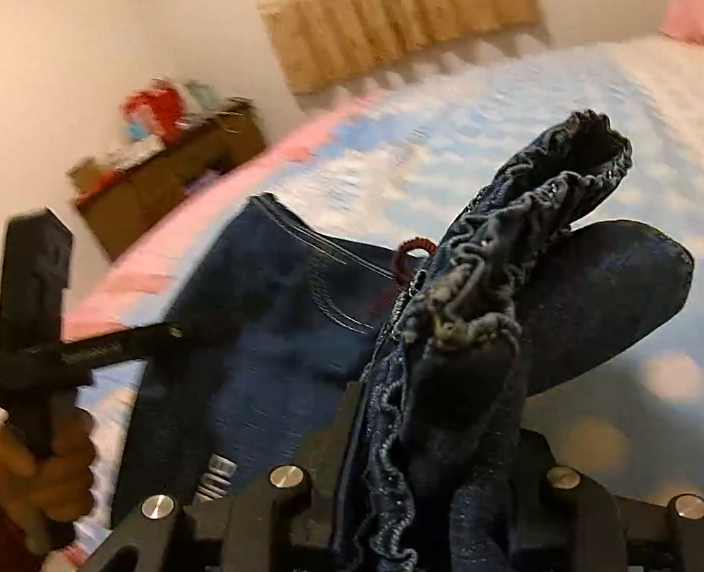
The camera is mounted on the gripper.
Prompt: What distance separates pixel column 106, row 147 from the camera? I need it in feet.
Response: 7.6

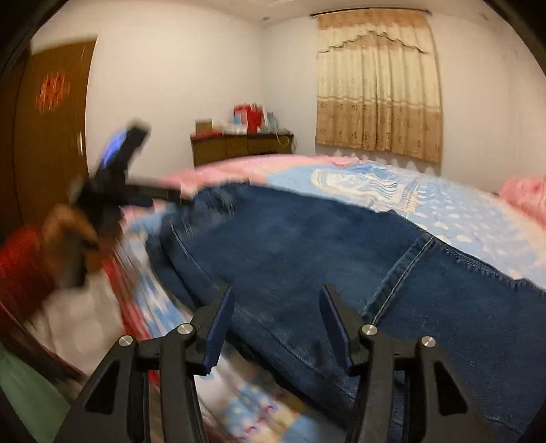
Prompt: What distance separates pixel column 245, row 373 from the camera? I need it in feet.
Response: 0.4

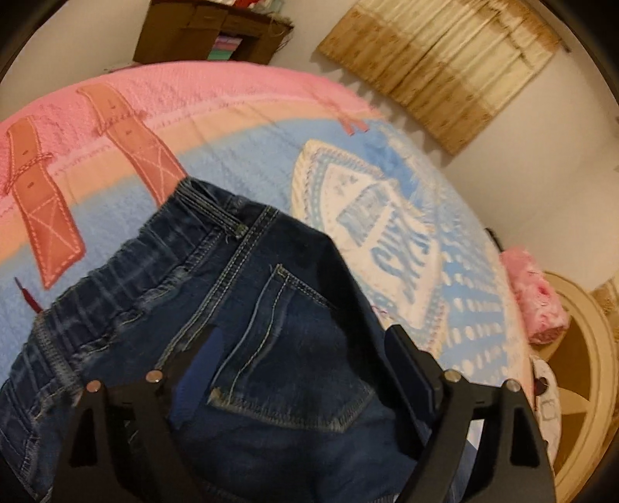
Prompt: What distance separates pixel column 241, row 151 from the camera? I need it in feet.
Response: 0.8

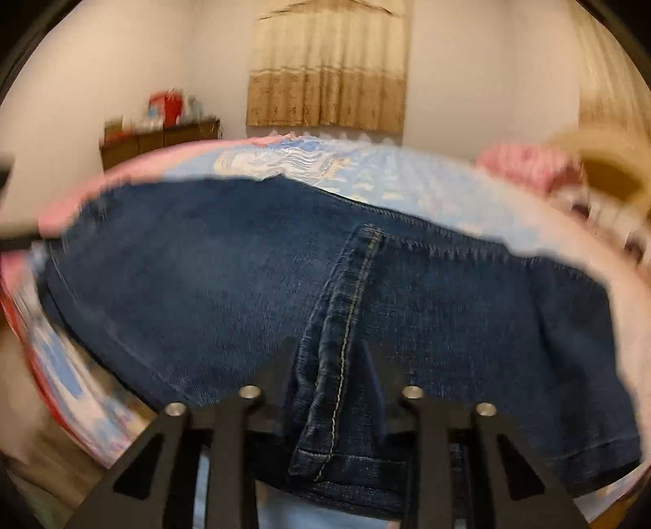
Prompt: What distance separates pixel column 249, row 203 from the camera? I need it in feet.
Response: 0.7

